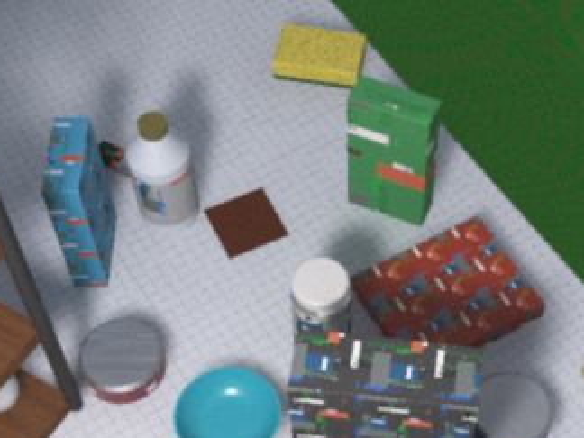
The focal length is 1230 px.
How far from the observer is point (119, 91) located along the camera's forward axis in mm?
1512

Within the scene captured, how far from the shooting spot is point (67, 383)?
1220 millimetres

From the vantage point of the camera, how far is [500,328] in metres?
1.273

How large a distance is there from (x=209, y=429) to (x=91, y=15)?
602 mm

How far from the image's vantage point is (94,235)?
50.48 inches

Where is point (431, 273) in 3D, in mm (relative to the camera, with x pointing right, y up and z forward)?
(150, -58, 1314)

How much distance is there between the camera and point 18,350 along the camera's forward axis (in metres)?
1.129

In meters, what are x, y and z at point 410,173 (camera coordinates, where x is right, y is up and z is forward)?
(0.126, 0.048, 1.309)

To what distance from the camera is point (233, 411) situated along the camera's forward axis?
49.44 inches

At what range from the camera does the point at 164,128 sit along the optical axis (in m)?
1.280

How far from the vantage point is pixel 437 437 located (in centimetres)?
107.5

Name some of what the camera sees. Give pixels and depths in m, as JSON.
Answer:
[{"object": "jar", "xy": [321, 296], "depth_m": 1.182}, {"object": "bottle", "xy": [163, 175], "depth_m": 1.303}, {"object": "box", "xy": [392, 150], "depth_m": 1.291}]
